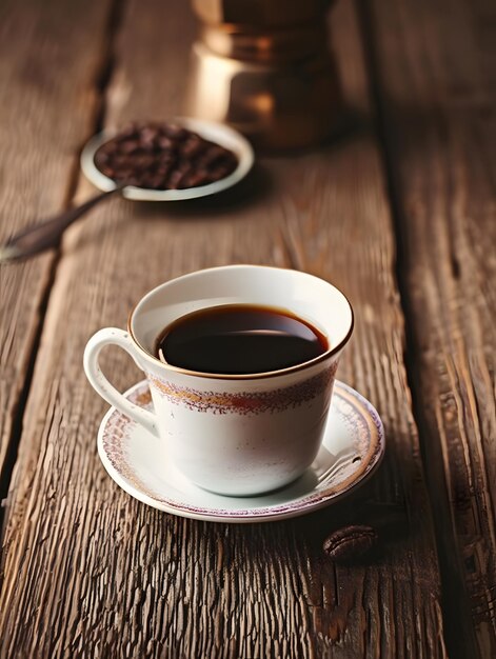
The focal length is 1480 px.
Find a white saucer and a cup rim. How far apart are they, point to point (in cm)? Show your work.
White saucer: at (292, 500), depth ≈ 52.7 cm
Cup rim: at (239, 375), depth ≈ 50.3 cm
Offset across the image ≈ 4.9 cm
Depth offset = 52.7 - 50.3 = 2.4 cm
Straight-line distance = sqrt(offset across the image^2 + depth offset^2) = sqrt(4.9^2 + 2.4^2) = 5.5 cm
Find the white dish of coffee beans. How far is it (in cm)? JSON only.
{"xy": [167, 159], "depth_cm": 78.7}
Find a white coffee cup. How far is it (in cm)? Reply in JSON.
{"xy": [232, 404], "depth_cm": 50.8}
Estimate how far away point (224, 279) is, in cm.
56.4
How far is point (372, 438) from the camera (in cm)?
54.4
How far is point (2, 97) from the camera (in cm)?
90.7
